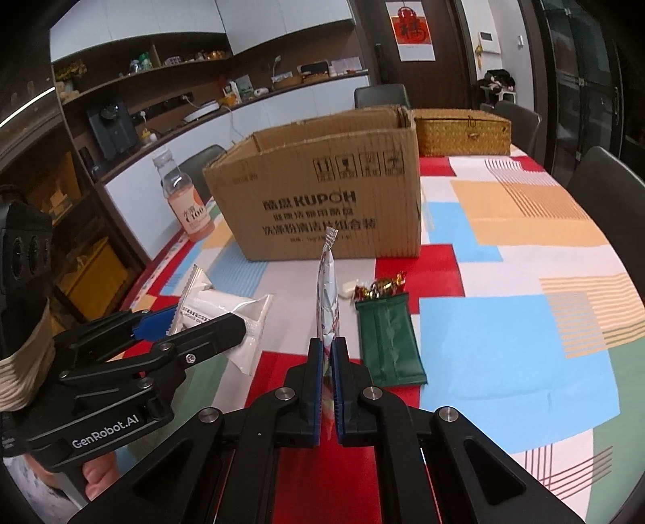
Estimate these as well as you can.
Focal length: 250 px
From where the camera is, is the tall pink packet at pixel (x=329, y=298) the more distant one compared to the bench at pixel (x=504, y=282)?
Nope.
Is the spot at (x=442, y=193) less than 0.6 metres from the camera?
Yep.
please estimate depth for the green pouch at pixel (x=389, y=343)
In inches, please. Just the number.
8.0
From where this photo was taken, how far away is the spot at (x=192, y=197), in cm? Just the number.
40.6
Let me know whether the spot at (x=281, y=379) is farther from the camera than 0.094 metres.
Yep.
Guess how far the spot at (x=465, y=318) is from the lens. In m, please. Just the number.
0.207
